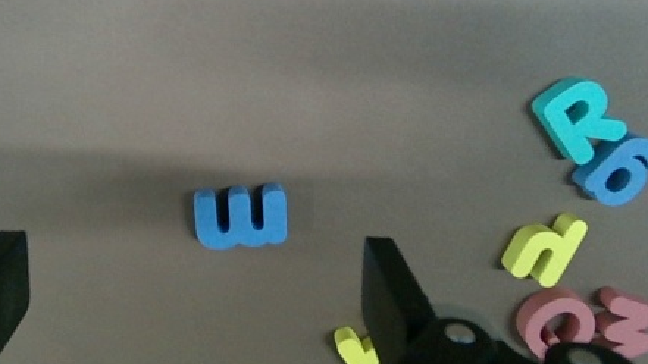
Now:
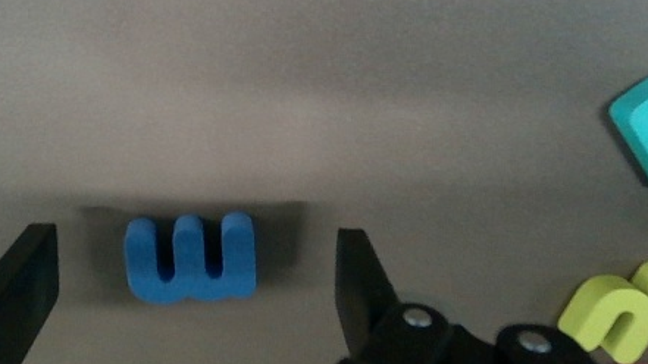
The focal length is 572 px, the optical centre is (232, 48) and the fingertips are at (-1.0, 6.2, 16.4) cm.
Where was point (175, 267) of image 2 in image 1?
[230, 222]
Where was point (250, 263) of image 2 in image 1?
[282, 219]
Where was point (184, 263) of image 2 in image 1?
[236, 220]
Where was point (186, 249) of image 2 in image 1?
[238, 211]
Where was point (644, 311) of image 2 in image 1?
[559, 248]
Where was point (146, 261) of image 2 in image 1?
[209, 218]
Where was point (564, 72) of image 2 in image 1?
[499, 78]
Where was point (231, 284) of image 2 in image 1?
[270, 232]
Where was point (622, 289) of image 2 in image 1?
[543, 232]
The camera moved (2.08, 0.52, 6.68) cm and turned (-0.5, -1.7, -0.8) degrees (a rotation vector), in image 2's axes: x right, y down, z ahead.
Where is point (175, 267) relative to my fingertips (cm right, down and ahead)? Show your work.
Same point in image 1: (230, 222)
Lens distortion: small
Without the rotation = (230, 222) rotated by (0.5, 1.7, 0.8) degrees = (245, 217)
Shift in x = 245 - 175 = 70 px
Pixels from centre = 245 - 232 = 13 px
Depth = (focal length * move right - pixels from centre * move ahead) / shift = (572 * 2.08 - 13 * 6.68) / 70 = (1189.76 - 86.84) / 70 = 1102.92 / 70 = 15.8 cm
Right of the camera = (x - centre x) * depth / focal length = (175 - 232) * 15.8 / 572 = -1.6 cm
Down from the camera = (y - centre y) * depth / focal length = (267 - 48) * 15.8 / 572 = 6.0 cm
Offset = (right, down, depth) - fingertips = (-1.6, 6.0, 15.8) - (-1.0, 6.2, 16.4) = (-0.6, -0.2, -0.6) cm
Would the fingertips close on that exact spot? yes
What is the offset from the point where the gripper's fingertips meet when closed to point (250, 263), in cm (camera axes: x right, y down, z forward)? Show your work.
Same point in image 1: (282, 219)
Lens distortion: small
Without the rotation = (282, 219) rotated by (0.5, 1.7, 0.8) degrees = (297, 215)
Shift in y = 215 - 263 = -48 px
Pixels from centre = 215 - 48 = 167 px
Depth = (focal length * move down - pixels from centre * move ahead) / shift = (572 * 0.52 - 167 * 6.68) / (-48) = (297.44 - 1115.56) / (-48) = -818.12 / (-48) = 17.0 cm
Right of the camera = (x - centre x) * depth / focal length = (250 - 232) * 17.0 / 572 = 0.5 cm
Down from the camera = (y - centre y) * depth / focal length = (263 - 48) * 17.0 / 572 = 6.4 cm
Offset = (right, down, depth) - fingertips = (0.5, 6.4, 17.0) - (-1.0, 6.2, 16.4) = (1.5, 0.2, 0.6) cm
Would the fingertips close on that exact spot? maybe
